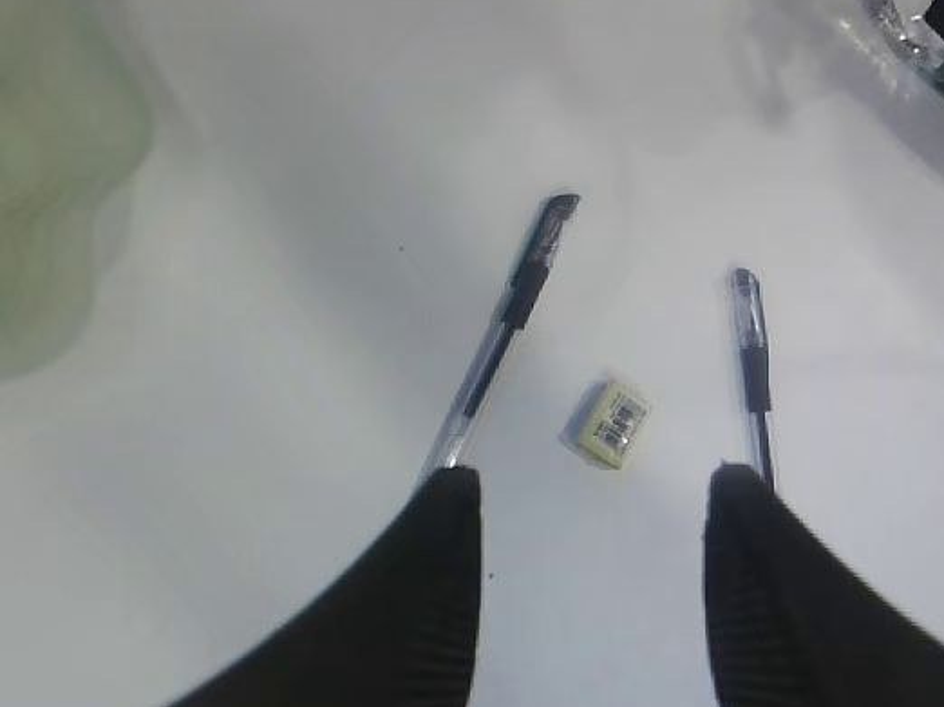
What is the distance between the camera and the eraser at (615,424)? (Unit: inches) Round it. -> around 15in
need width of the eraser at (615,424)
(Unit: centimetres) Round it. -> around 2cm
